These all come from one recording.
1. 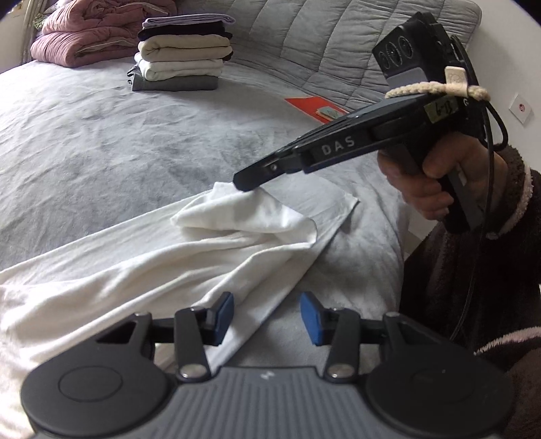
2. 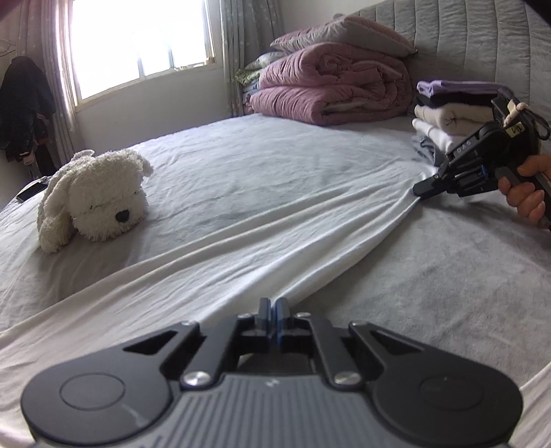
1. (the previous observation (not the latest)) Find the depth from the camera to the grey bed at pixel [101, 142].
roughly 253 mm
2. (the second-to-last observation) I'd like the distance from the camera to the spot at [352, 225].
roughly 273 mm
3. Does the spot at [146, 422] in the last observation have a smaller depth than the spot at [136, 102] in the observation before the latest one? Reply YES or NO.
YES
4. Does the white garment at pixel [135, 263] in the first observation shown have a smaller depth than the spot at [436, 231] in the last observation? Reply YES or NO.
YES
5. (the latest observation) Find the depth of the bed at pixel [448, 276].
roughly 173 mm
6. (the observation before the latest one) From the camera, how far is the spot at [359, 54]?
roughly 569 mm
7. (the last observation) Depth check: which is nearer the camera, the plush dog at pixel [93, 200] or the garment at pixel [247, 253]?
the garment
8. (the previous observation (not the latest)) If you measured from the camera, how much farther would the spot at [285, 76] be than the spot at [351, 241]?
roughly 420 mm
